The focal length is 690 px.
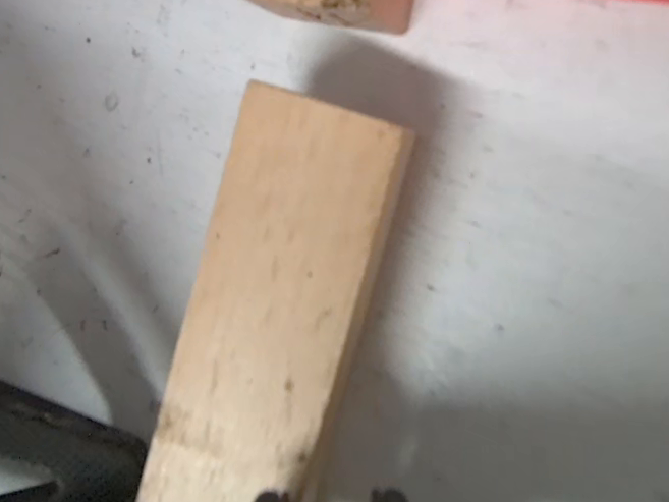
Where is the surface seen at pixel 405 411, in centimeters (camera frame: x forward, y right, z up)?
(11.0, 1.1, -2.2)

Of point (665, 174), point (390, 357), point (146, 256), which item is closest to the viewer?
point (665, 174)

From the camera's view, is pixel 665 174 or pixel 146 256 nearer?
pixel 665 174

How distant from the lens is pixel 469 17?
0.10 m

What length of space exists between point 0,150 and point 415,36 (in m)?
0.10

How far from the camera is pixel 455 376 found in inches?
4.17

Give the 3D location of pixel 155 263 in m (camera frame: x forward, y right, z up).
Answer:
(0.134, -0.034, -0.001)

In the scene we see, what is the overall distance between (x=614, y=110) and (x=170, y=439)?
7.9 cm

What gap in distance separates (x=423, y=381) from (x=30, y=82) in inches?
4.22

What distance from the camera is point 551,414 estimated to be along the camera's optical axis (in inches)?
3.92

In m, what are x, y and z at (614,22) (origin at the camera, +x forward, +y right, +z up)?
(0.092, 0.039, 0.030)

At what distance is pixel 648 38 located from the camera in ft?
0.30

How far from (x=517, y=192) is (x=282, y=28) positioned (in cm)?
4.9

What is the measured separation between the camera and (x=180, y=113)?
0.424ft

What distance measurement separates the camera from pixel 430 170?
0.11 metres

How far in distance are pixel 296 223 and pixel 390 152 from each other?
0.02 meters

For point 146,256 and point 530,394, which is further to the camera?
point 146,256

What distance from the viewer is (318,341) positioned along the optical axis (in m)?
0.10

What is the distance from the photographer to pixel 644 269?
0.09 m

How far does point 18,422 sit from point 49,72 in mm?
69

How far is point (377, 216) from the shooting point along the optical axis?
96 millimetres

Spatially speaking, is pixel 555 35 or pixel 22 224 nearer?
pixel 555 35

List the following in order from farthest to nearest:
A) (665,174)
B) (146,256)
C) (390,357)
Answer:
1. (146,256)
2. (390,357)
3. (665,174)
